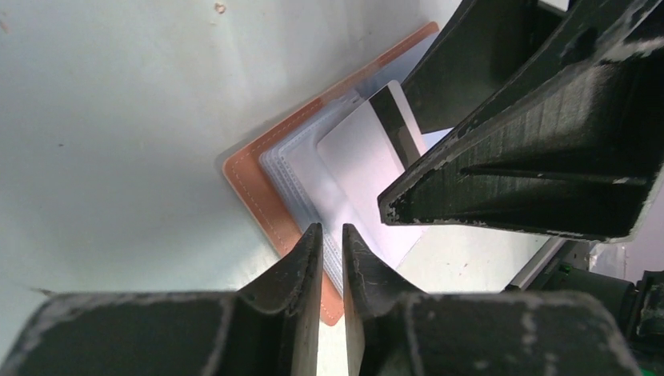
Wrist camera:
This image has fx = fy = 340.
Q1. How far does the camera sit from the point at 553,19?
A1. From the viewpoint of this photo, the point at 553,19 is 14.2 cm away.

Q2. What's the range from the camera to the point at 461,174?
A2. From the lens, the point at 461,174 is about 11.5 cm away.

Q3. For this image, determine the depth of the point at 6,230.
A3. The z-distance from the camera to the point at 6,230 is 10.2 cm.

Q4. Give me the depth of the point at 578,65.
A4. The point at 578,65 sits 8.5 cm from the camera.

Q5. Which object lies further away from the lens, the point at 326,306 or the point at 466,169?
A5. Between the point at 326,306 and the point at 466,169, the one lying at greater depth is the point at 326,306.

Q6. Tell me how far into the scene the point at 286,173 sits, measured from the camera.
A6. Along the camera's viewing axis, the point at 286,173 is 15.1 cm out.

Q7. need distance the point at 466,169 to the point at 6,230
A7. A straight line from the point at 466,169 to the point at 6,230 would be 14.3 cm long.

